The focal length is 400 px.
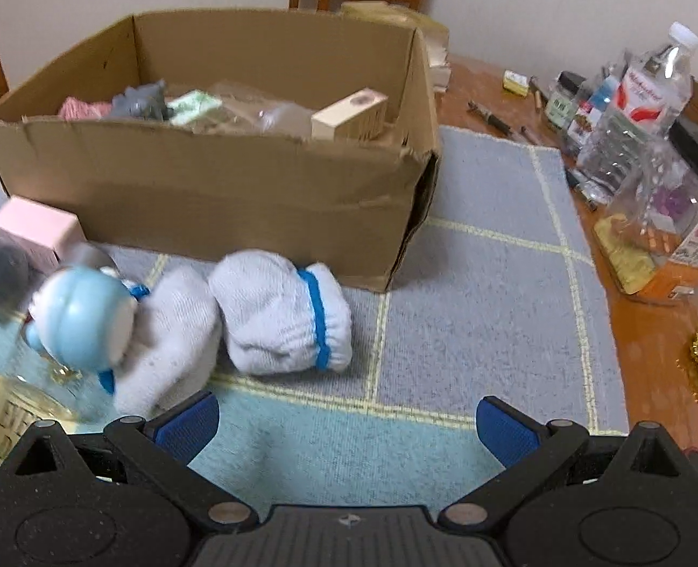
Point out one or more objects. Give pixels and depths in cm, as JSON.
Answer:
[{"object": "rolled white cloth", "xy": [281, 312], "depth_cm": 18.1}]

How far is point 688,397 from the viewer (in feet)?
0.757

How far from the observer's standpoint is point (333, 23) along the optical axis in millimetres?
303

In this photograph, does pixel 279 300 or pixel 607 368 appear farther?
pixel 607 368

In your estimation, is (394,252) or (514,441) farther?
(394,252)

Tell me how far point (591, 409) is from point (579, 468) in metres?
0.174

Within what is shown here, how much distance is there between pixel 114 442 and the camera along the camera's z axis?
0.072m

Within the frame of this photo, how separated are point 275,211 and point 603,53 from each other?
4.315ft

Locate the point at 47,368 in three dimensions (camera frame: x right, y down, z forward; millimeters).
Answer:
(-179, 48, 185)

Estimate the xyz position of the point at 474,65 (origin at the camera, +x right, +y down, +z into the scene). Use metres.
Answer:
(0.207, -0.363, 0.570)

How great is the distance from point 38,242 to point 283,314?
168 millimetres

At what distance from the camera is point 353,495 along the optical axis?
0.174 meters

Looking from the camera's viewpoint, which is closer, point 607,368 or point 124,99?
point 607,368

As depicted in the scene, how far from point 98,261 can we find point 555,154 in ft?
1.424

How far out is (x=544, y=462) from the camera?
0.069 m

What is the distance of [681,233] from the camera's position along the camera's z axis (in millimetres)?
226

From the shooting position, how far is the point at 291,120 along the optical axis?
0.952ft

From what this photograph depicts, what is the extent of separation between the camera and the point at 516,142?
409 millimetres
